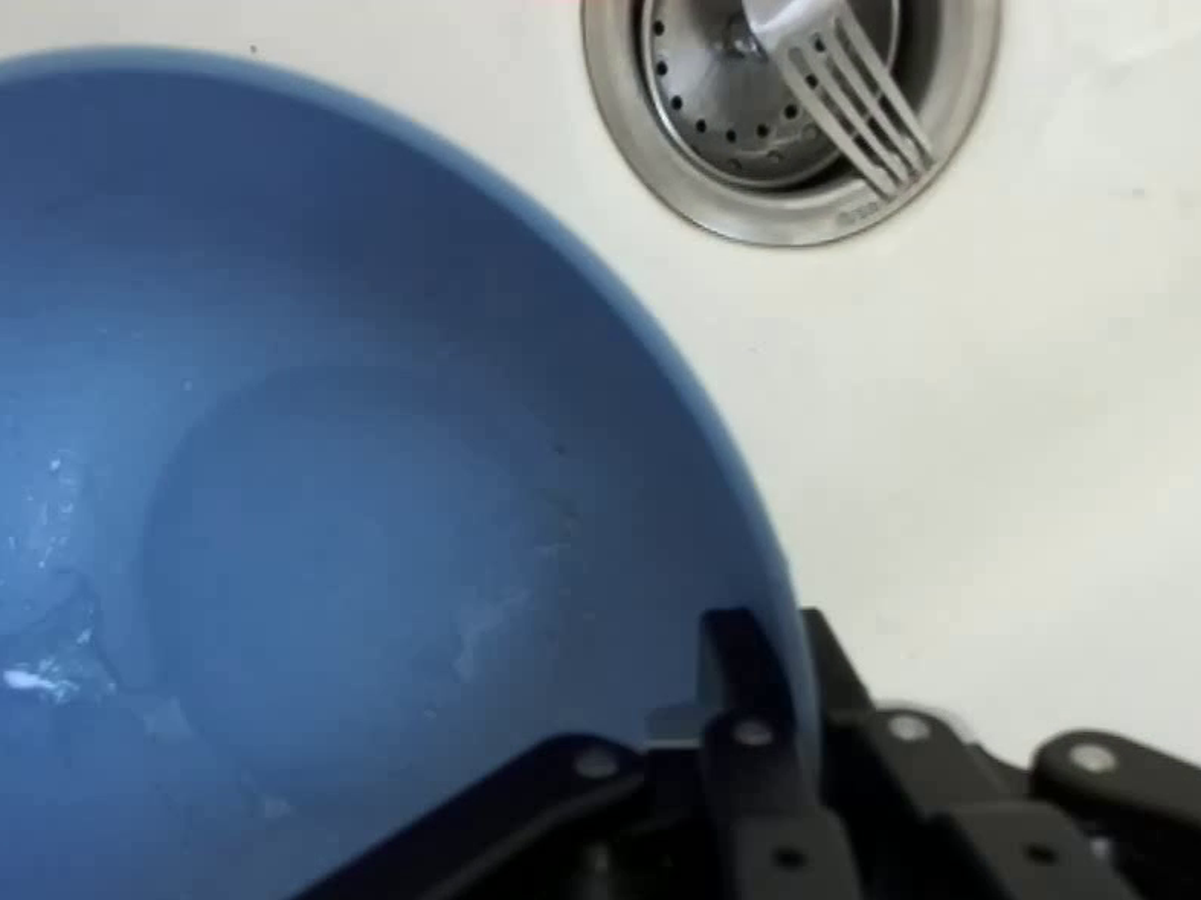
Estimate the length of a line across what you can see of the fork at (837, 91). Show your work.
Actual size ≈ 2.4 cm
Opposite edges: (809, 114), (881, 57)
Apparent size = sqrt((881 - 809)^2 + (114 - 57)^2) = 92 px
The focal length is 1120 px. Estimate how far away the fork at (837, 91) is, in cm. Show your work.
Distance = focal length * actual size / apparent size = 1120 * 2.4 / 92 = 29.2 cm
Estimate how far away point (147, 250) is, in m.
0.19
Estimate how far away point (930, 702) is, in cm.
34.5
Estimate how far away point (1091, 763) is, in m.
0.12
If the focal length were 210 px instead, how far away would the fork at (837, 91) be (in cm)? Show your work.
Distance = focal length * actual size / apparent size = 210 * 2.4 / 92 = 5.5 cm
